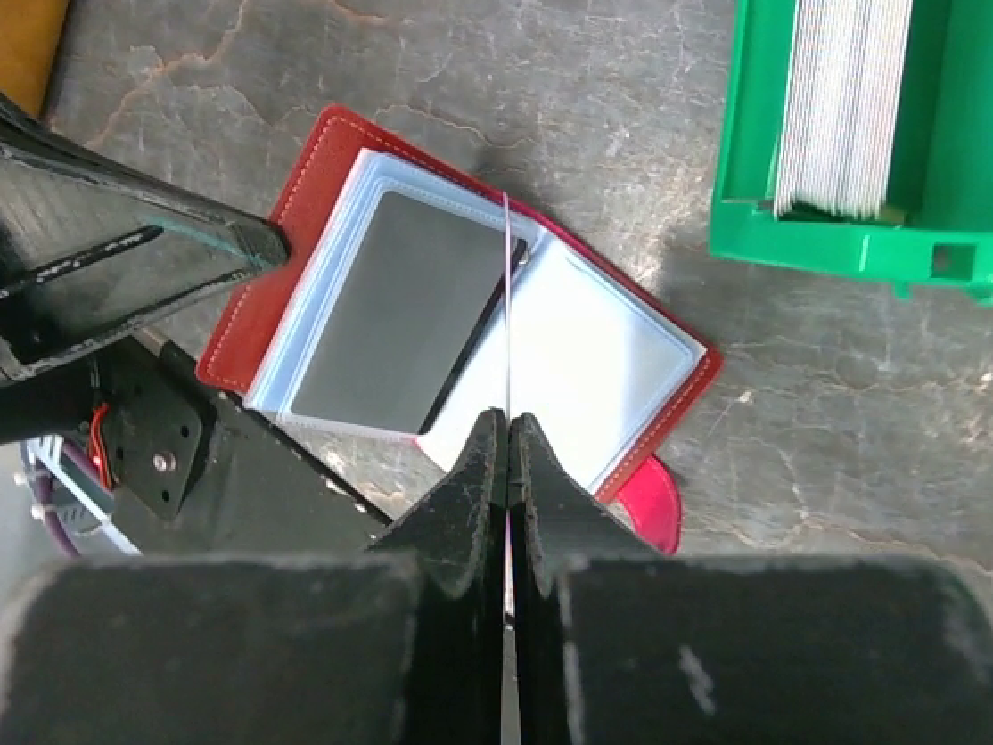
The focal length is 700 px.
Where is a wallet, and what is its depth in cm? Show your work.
Location: (375, 335)
Edge pixels: (293, 256), (653, 449)
Size in pixels = sqrt((653 - 293)^2 + (449 - 256)^2) = 408 px
Actual size ≈ 13.3 cm
Depth = focal length * actual size / size in pixels = 700 * 13.3 / 408 = 22.8 cm
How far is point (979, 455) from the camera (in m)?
0.196
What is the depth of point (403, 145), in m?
0.212
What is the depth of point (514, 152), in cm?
25.3
